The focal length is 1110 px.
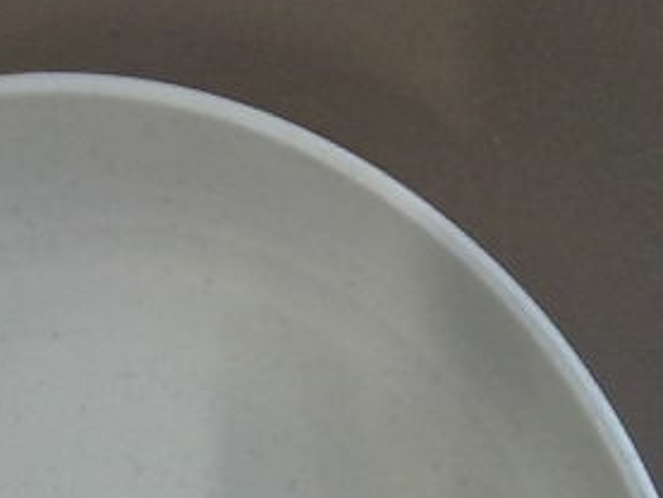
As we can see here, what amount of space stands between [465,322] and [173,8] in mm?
77

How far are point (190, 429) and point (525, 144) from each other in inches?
2.82

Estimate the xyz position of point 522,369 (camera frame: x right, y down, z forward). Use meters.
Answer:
(0.027, 0.017, 0.156)

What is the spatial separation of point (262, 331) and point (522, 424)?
0.152 feet

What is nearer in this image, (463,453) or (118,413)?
(463,453)

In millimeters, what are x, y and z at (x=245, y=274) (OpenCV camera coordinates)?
(-13, 4, 180)

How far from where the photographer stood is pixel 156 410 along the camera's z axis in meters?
0.19

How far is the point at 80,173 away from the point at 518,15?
7.2 cm

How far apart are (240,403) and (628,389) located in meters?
0.06

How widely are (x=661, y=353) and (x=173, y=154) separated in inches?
3.15

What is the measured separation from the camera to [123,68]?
0.659 feet

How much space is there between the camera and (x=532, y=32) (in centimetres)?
17.7

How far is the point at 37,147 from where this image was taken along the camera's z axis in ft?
0.58

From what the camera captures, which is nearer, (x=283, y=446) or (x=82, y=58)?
(x=283, y=446)

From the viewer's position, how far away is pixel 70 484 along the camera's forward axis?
0.632ft

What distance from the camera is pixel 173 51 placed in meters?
0.20

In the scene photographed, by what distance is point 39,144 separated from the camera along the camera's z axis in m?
0.18

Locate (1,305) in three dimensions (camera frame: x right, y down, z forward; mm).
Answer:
(-54, 10, 194)

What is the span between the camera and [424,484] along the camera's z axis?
0.557 ft

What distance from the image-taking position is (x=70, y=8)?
20.5 cm
